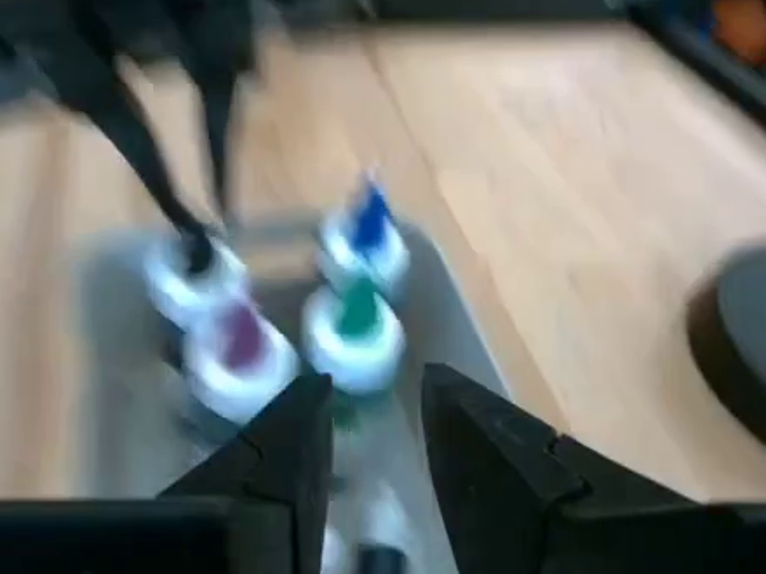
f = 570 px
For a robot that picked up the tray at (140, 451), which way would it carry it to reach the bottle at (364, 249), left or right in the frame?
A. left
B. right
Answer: B.
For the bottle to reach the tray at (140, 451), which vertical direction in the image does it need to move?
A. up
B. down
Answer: B.
